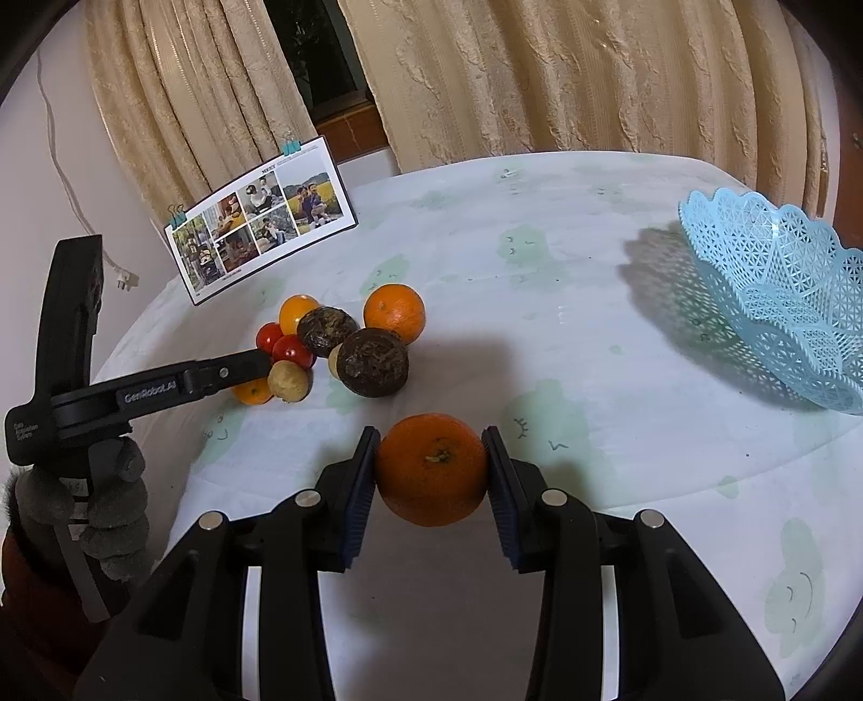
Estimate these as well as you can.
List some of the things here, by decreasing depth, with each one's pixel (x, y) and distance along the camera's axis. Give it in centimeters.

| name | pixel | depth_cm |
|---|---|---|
| red cherry tomato | [290, 348] | 21.4 |
| dark brown mushroom | [321, 329] | 20.7 |
| dark brown mushroom | [371, 363] | 17.3 |

